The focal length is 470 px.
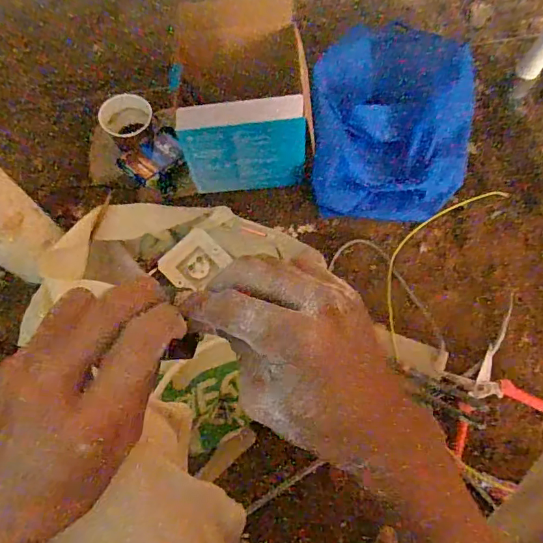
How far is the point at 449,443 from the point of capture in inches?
23.89

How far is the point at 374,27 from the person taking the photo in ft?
2.587

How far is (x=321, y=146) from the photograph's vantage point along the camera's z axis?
719 millimetres

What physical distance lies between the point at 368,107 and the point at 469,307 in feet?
1.112

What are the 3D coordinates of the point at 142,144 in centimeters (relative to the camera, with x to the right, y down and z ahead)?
(-18.9, -18.7, 68.5)

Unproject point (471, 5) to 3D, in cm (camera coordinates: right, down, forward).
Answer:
(35.5, -47.3, 83.1)

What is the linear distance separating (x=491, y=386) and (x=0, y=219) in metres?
0.647

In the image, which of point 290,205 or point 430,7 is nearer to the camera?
point 290,205

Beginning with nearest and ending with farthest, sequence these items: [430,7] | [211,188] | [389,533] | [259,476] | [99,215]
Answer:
1. [389,533]
2. [259,476]
3. [99,215]
4. [211,188]
5. [430,7]

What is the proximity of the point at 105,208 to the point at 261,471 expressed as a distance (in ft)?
1.284

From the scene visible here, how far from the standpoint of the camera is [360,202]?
0.733 m

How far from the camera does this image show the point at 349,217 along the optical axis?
29.11 inches

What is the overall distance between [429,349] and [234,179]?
0.368 metres

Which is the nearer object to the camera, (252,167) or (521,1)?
(252,167)

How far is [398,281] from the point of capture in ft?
2.350

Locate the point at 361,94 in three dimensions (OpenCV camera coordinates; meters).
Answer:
(0.140, -0.277, 0.733)

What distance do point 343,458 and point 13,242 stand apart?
1.492ft

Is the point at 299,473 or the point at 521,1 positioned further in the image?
the point at 521,1

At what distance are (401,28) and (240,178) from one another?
390 millimetres

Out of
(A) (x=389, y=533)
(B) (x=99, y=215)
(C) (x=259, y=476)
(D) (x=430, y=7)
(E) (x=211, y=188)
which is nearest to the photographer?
(A) (x=389, y=533)

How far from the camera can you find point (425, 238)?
0.732 m

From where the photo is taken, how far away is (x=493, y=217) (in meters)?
0.738

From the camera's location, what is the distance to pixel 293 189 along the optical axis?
712 mm
